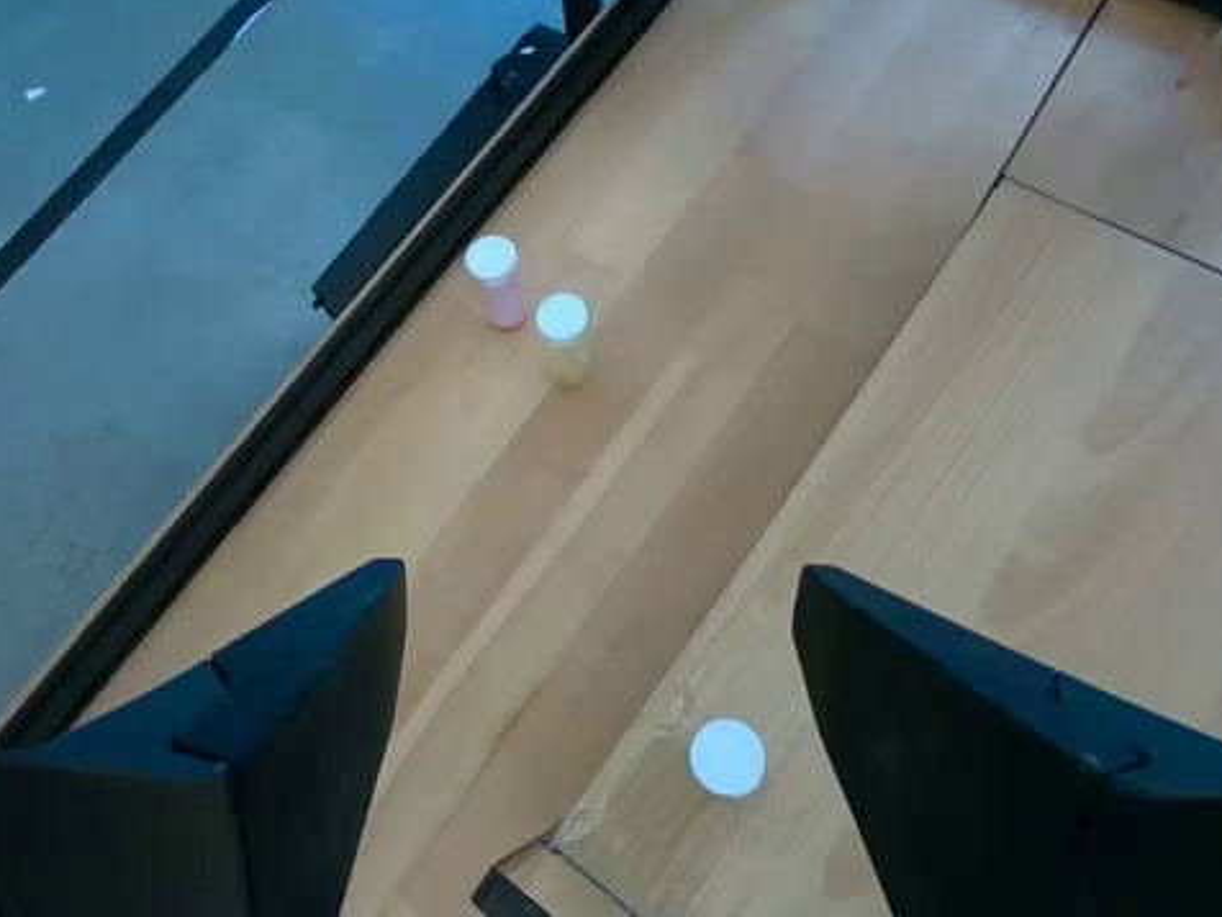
farther object (the white-capped bottle at (730, 759) | the pink bottle at (499, 278)) ... the pink bottle
breadth of the white-capped bottle at (730, 759) ... 0.028 m
the yellowish bottle at (563, 337) z-depth ... 0.418 m
